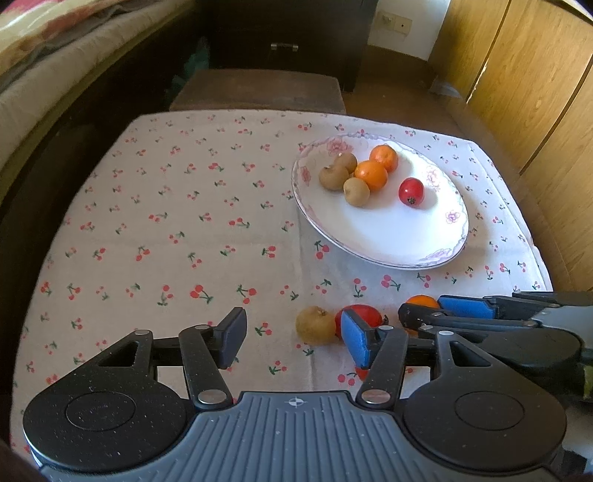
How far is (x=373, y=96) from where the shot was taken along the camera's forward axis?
0.938 meters

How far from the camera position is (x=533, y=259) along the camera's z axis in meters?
0.261

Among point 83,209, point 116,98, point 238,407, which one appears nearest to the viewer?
point 238,407

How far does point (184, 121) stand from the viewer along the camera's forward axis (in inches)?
13.50

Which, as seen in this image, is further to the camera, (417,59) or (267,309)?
(417,59)

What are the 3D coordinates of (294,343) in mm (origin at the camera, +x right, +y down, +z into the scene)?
(-1, 69, 200)

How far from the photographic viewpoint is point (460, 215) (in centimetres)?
25.1

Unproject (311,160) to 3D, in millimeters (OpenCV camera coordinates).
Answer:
(17, -94, 278)

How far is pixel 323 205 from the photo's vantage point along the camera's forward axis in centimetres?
26.4

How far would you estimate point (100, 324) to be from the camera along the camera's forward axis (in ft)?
0.591

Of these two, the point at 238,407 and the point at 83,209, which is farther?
the point at 83,209

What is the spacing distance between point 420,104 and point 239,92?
92.8cm

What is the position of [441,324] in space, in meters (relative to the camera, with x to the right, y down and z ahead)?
(0.088, 0.045, 0.147)

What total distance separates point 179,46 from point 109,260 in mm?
648

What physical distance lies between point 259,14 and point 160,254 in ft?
2.841

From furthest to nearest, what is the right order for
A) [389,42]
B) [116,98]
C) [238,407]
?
[389,42] > [116,98] > [238,407]

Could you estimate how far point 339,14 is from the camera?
64.6 cm

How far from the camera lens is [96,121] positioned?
0.296 metres

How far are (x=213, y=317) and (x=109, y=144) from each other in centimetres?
34.2

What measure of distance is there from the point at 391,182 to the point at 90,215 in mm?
334

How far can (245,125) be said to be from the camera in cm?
34.6

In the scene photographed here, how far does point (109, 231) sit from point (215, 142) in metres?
0.172

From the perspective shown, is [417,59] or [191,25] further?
[417,59]
